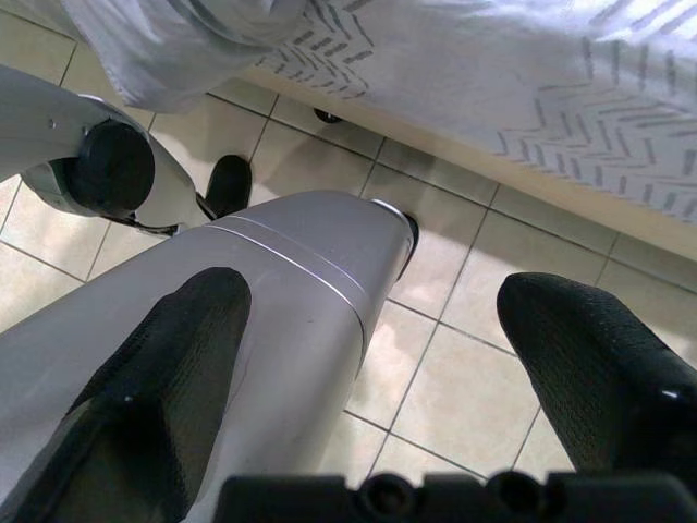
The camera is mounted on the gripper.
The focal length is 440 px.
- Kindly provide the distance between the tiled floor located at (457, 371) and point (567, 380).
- 63.6cm.
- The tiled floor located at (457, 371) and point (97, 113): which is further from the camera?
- The tiled floor located at (457, 371).
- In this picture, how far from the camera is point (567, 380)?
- 7.6cm.
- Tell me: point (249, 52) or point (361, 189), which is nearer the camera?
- Point (249, 52).
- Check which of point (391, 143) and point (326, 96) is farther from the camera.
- Point (391, 143).
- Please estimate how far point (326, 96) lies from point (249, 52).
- 18.6cm.
